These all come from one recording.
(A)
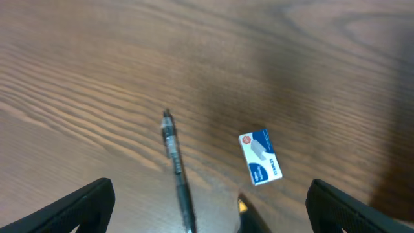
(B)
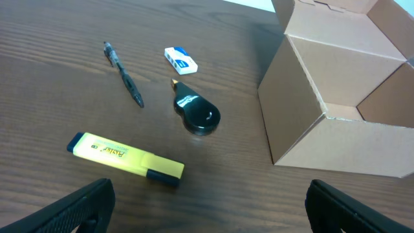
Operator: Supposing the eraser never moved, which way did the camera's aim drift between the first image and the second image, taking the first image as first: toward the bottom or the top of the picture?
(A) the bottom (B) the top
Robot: A
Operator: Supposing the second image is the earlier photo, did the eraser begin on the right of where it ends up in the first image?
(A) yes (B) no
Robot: B
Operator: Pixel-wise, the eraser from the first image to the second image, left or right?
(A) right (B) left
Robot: B
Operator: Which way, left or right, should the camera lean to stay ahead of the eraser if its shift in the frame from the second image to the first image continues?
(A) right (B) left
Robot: A
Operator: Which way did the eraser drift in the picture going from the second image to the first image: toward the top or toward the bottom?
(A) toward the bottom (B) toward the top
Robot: A
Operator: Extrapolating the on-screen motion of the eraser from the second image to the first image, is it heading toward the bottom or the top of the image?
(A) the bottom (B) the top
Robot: A
